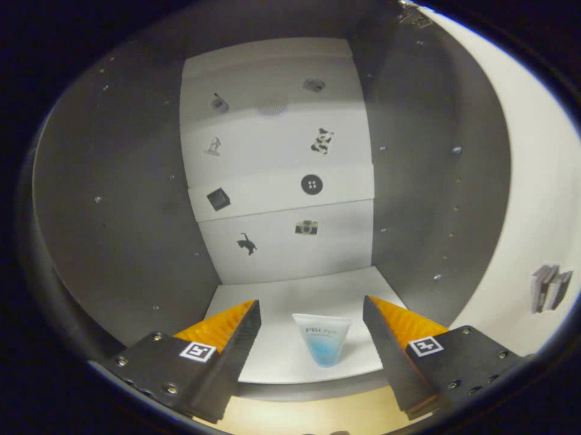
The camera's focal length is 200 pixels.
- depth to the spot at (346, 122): 30.8 cm
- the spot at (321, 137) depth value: 31.7 cm
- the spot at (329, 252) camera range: 38.0 cm
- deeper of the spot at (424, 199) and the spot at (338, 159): the spot at (338, 159)
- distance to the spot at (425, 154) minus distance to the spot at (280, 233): -19.4 cm
